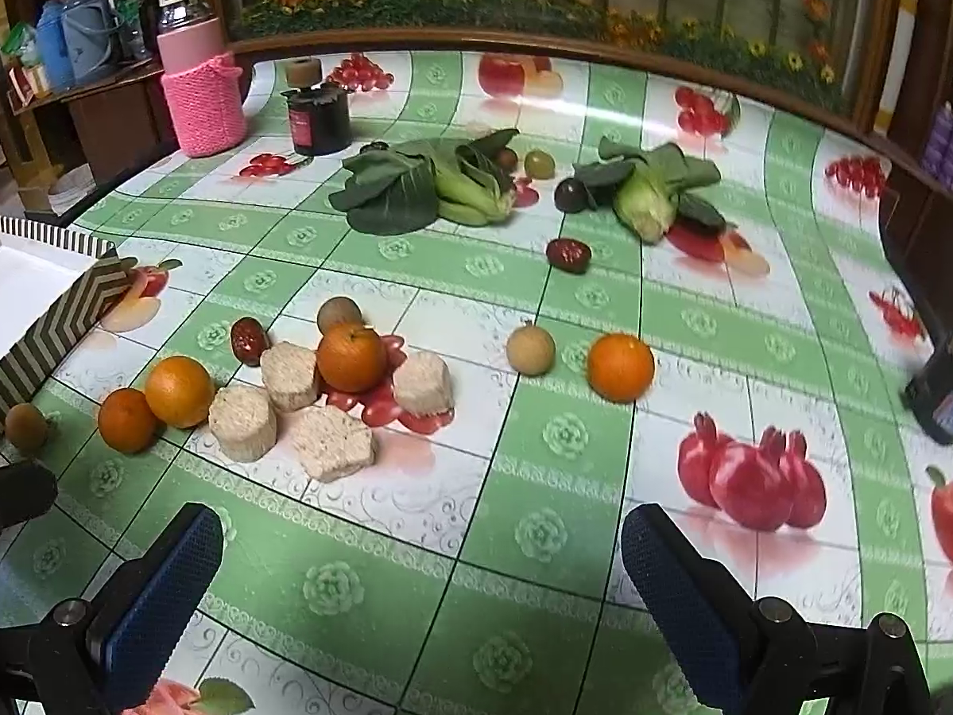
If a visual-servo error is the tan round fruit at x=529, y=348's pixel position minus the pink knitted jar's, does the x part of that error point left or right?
right

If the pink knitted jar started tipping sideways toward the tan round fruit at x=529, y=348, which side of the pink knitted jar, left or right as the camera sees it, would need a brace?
right

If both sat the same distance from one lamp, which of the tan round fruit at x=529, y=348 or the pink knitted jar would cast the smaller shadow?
the tan round fruit

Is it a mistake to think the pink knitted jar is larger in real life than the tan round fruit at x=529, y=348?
no

